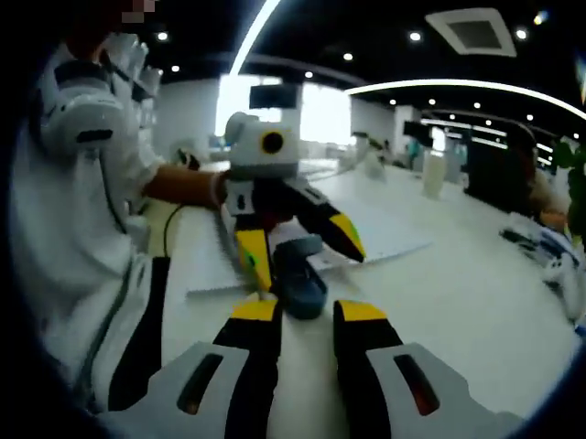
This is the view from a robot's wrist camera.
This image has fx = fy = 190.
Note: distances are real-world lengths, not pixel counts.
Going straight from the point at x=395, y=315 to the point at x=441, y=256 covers 0.13 m.
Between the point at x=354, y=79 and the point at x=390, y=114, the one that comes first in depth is the point at x=354, y=79.
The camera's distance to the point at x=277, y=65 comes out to 3.78 m.
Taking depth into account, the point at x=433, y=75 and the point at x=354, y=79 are 2.09 m apart.
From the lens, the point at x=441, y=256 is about 0.20 m away.
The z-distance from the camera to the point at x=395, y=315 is 0.12 m.
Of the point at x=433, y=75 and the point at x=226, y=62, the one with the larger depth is the point at x=226, y=62.
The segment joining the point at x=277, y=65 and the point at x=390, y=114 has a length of 4.08 m.
